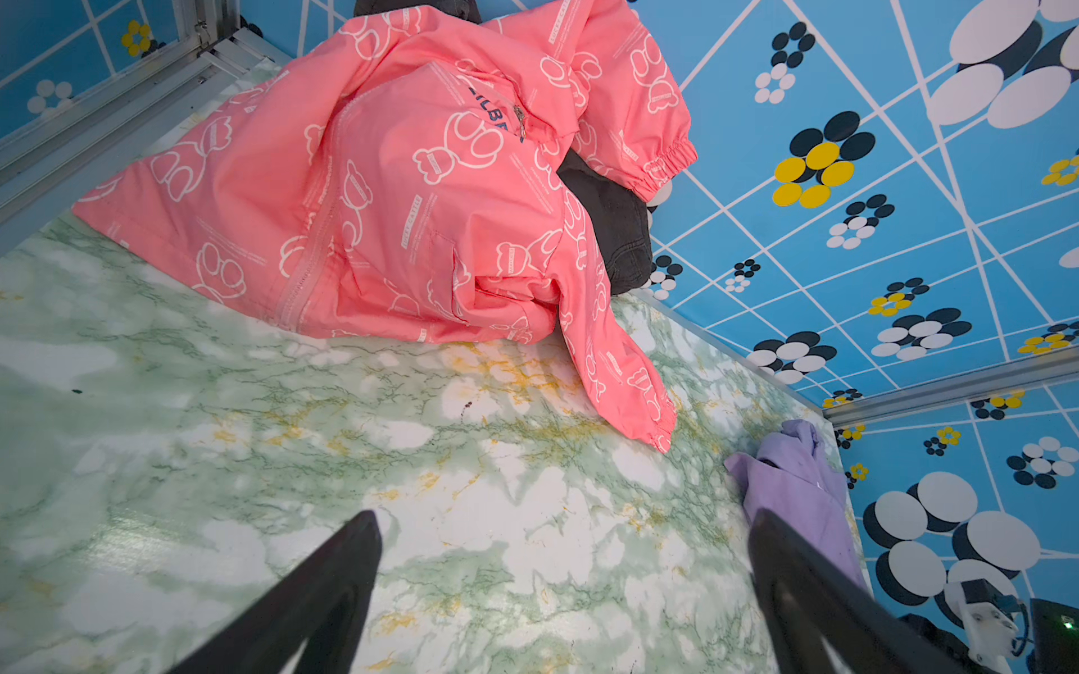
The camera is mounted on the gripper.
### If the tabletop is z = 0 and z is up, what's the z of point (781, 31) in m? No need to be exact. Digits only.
0.32

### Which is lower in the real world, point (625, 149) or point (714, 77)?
point (625, 149)

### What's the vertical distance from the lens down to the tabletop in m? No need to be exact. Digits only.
0.36

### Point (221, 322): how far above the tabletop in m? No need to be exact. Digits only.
0.00

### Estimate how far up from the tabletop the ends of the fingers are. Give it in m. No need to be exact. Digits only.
0.27

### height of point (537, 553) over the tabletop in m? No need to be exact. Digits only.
0.00

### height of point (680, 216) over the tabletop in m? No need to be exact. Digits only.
0.12

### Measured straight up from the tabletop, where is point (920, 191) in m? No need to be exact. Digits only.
0.33

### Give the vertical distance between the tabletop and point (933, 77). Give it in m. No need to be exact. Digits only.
0.39

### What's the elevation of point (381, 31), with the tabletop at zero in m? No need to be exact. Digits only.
0.16

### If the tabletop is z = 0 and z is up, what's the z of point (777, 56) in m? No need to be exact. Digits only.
0.31

